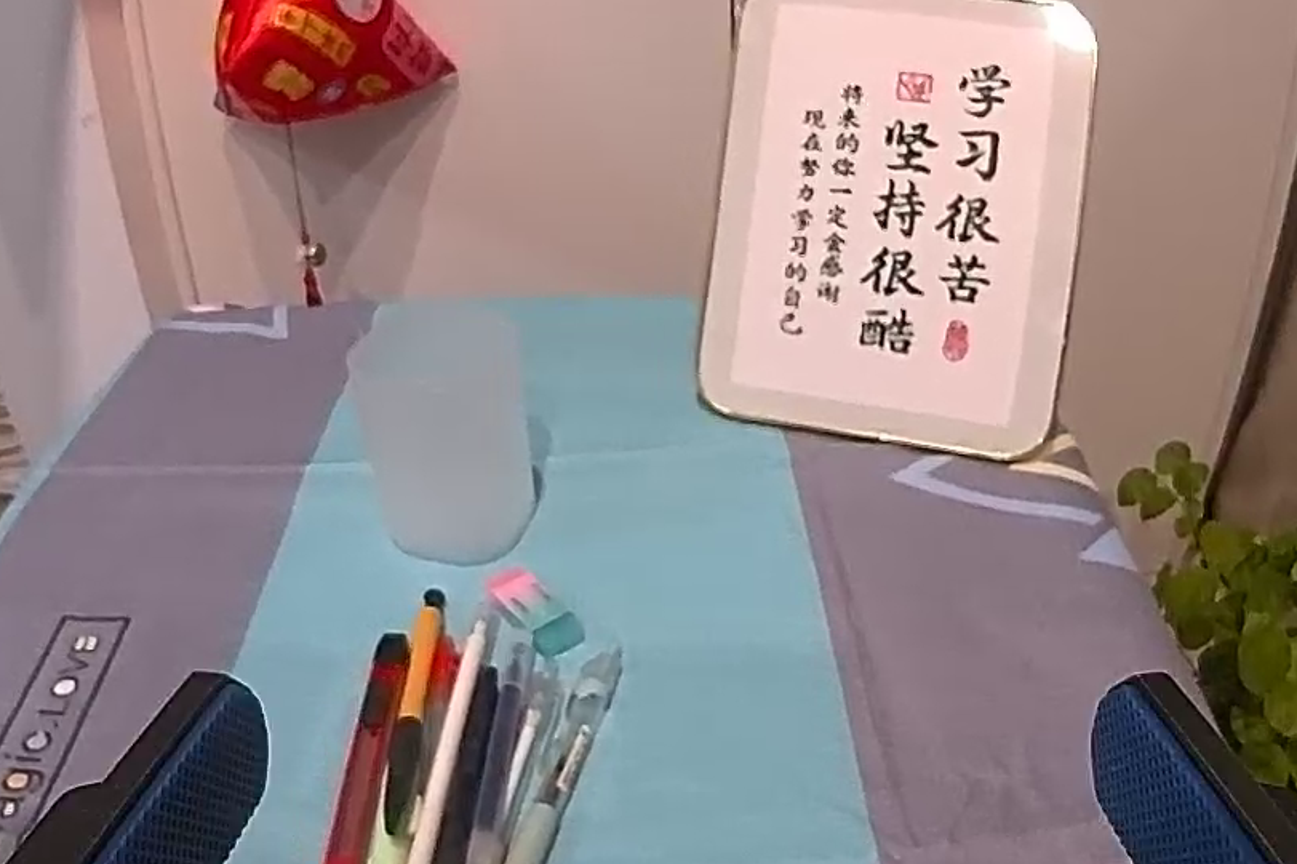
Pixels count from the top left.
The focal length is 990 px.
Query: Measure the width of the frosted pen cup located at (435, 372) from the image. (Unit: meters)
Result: 0.071m
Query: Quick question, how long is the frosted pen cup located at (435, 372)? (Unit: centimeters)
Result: 12.1cm
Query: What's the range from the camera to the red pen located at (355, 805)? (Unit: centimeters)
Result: 31.6cm
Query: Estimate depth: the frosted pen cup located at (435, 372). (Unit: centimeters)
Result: 42.1cm
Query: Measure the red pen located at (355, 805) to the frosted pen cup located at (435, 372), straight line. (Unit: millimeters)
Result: 188mm
